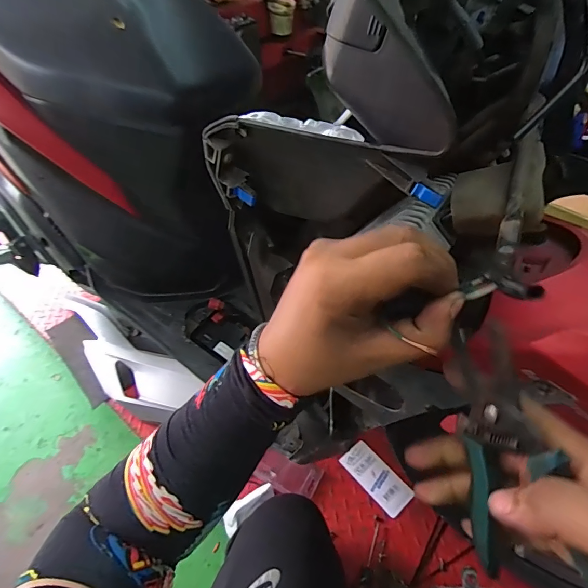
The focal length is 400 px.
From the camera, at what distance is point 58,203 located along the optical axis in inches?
27.90

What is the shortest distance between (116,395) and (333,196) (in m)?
0.900

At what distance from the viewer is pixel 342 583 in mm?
554

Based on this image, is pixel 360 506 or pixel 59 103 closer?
pixel 59 103

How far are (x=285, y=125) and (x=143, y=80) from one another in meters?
0.465

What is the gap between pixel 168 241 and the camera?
810 millimetres

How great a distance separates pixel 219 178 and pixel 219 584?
58.5cm

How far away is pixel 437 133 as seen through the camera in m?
0.219

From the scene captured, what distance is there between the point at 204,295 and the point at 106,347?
421mm

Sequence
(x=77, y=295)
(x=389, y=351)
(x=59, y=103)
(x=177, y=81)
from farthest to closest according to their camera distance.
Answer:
(x=77, y=295) > (x=59, y=103) > (x=177, y=81) > (x=389, y=351)

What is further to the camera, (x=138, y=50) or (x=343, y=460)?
(x=343, y=460)

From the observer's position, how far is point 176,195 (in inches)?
30.55

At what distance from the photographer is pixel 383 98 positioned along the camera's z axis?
23.2 centimetres

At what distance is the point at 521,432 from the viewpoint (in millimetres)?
199

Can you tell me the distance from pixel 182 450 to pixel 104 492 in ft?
0.303

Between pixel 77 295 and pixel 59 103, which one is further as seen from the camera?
pixel 77 295

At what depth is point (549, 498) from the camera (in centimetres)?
17.1

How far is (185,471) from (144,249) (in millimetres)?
559

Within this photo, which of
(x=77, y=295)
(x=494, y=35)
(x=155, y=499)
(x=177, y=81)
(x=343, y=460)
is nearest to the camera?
(x=494, y=35)

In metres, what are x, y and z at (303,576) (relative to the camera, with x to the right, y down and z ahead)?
(0.012, 0.382, 0.546)

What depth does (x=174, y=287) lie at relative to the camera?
88.0 centimetres

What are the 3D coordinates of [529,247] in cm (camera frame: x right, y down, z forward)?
(23.9, -4.7, 41.1)

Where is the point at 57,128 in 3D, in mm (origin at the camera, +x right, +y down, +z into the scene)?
(-348, -243, 595)
